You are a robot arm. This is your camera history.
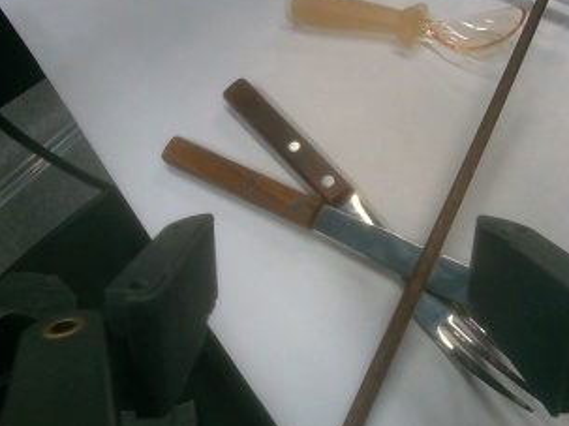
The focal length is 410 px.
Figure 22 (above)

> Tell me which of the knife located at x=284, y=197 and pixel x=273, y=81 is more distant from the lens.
pixel x=273, y=81
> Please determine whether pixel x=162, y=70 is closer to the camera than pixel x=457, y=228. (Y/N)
N.
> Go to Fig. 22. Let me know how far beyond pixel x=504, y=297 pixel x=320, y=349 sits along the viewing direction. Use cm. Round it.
8
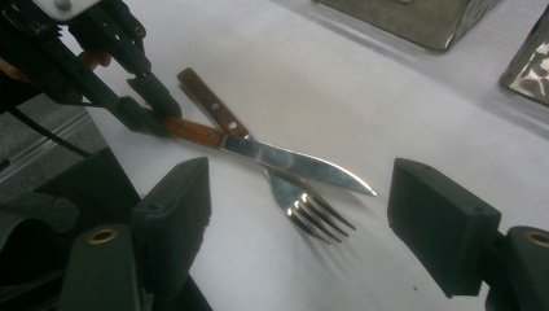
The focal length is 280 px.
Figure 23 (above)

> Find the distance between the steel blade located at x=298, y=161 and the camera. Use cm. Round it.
19
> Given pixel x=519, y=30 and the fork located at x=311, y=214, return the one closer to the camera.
fork located at x=311, y=214
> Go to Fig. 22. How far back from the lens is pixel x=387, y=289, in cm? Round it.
17
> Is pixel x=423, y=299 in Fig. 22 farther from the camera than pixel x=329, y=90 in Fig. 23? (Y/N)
N.
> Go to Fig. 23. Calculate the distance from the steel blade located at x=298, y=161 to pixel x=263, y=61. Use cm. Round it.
12
